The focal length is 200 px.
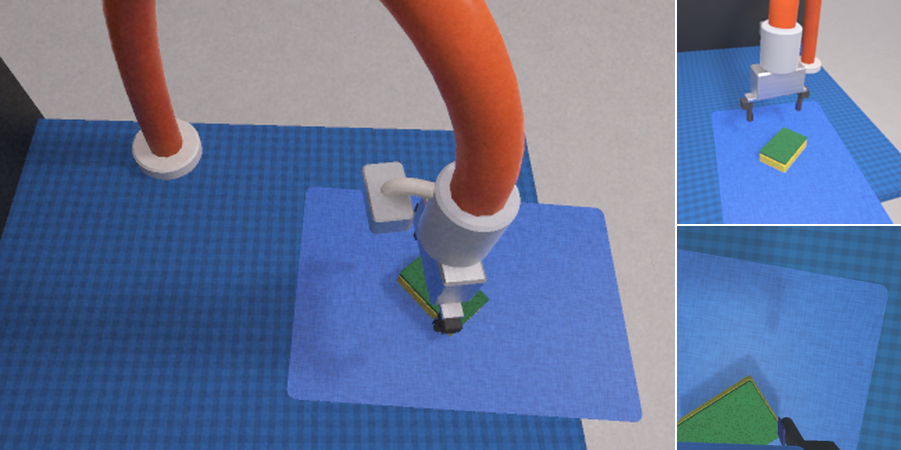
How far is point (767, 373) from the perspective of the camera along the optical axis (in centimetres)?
21.9

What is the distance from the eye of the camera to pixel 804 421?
23.0 cm

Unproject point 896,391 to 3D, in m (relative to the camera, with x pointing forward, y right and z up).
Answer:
(0.252, 0.107, -0.057)

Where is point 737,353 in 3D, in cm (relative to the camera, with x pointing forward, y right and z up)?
(21.1, -5.8, -1.7)

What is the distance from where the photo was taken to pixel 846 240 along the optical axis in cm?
23.7

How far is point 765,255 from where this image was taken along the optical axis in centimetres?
21.7

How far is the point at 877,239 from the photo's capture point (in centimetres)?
24.4

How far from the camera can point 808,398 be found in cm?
23.0

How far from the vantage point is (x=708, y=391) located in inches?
8.04

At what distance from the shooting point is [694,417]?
17.5cm

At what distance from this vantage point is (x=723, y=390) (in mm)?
208
